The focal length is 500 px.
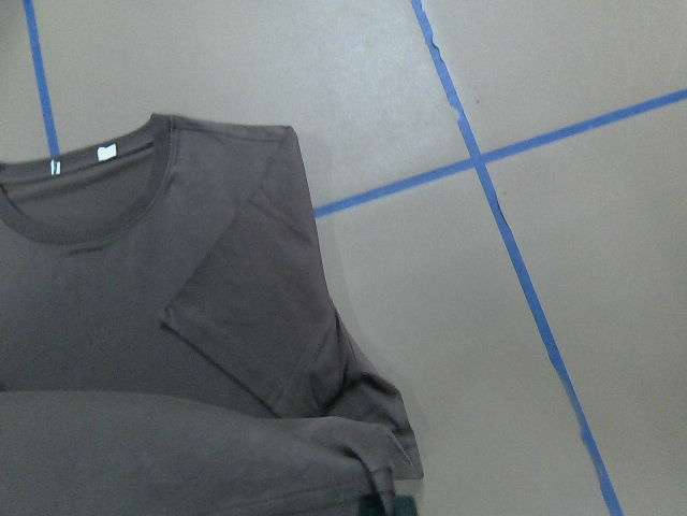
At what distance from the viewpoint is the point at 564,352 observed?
42.6 centimetres

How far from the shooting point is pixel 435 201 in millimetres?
463

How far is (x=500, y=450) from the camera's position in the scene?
1.352 feet

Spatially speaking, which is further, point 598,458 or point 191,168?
point 191,168

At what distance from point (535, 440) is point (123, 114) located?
1.620 feet

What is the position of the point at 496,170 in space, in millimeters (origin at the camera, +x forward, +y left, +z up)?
(466, -142, 81)

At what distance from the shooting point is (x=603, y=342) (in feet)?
1.398

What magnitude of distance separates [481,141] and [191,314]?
0.316 m

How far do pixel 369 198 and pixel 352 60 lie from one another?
147 mm

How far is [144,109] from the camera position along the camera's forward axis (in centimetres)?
50.6

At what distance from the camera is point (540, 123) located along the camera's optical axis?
0.473m

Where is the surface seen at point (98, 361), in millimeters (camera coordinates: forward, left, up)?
(451, 224, -96)

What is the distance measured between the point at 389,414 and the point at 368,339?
66mm

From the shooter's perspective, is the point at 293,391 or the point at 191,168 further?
the point at 191,168

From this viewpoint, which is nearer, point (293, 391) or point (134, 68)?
point (293, 391)

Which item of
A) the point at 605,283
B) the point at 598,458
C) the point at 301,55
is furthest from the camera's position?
the point at 301,55

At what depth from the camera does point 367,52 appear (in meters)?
0.502

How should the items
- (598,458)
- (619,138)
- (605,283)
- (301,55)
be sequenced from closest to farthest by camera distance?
(598,458)
(605,283)
(619,138)
(301,55)

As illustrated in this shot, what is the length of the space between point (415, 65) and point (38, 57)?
400mm

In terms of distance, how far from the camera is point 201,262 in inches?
18.27

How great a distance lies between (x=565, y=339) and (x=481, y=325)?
0.072 metres

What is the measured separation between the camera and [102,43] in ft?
1.724

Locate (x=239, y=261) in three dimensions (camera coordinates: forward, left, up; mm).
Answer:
(461, 98, -5)
